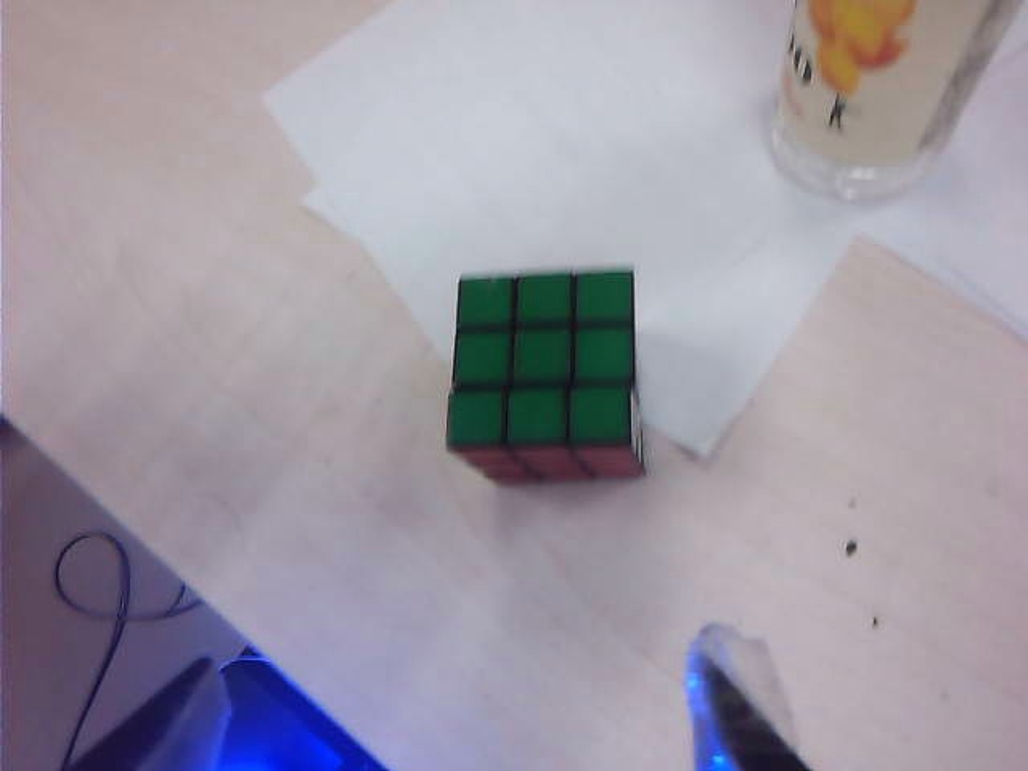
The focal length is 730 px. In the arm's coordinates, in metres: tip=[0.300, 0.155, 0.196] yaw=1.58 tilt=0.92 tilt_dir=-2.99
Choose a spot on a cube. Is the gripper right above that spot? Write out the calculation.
Cube: pixel (543, 402)
Going straight down, the gripper lands at: (590, 659)
Gap right in the picture ≈ -0.007 m
Gap up in the picture ≈ 0.073 m
Picture right, in the arm's axes = (cos(yaw), sin(yaw)) = (cos(1.58), sin(1.58)) = (-0.009, 1.000)
Picture up, in the arm's axes = (-sin(yaw), cos(yaw)) = (-1.000, -0.009)
Move = gap right × picture right + gap up × picture up = -0.007 × (-0.009, 1.000) + 0.073 × (-1.000, -0.009) = (-0.073, -0.008) m
Target = tip + move = (0.300, 0.155) + (-0.073, -0.008) = (0.227, 0.147) m
Distance to move = √((-0.073)² + (-0.008)²) = 0.073 m
Lined up (within 0.02 m)? 0.073 ≥ 0.02, so no
